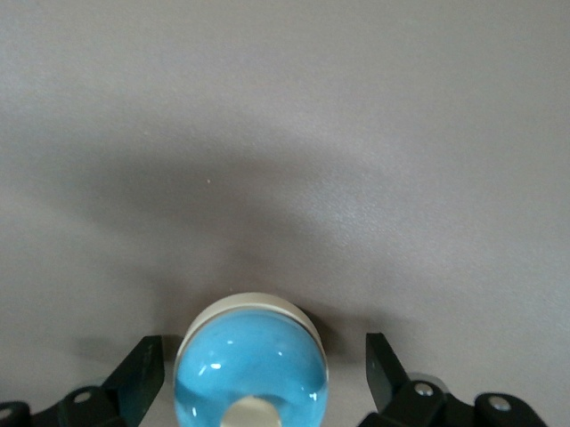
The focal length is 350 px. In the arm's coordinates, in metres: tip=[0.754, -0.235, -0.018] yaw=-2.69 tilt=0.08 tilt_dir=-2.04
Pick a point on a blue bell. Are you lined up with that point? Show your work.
Blue bell: at (250, 372)
Where the gripper would land: (264, 340)
Gap right in the picture: about -0.005 m
Gap up in the picture: about 0.009 m, ignoring height (the point only appears below the landing spot because of the viewpoint)
Picture right, in the arm's axes = (cos(yaw), sin(yaw)) = (cos(-2.69), sin(-2.69)) = (-0.900, -0.436)
Picture up, in the arm's axes = (-sin(yaw), cos(yaw)) = (0.436, -0.900)
Move = gap right * picture right + gap up * picture up = -0.005 * (-0.900, -0.436) + 0.009 * (0.436, -0.900) = (0.008, -0.006) m
Goal = tip + move = (0.754, -0.235) + (0.008, -0.006) = (0.762, -0.241) m
Length of the move = sqrt(0.008^2 + (-0.006)^2) = 0.010 m
Lined up (within 0.02 m)? 0.010 < 0.02, so yes
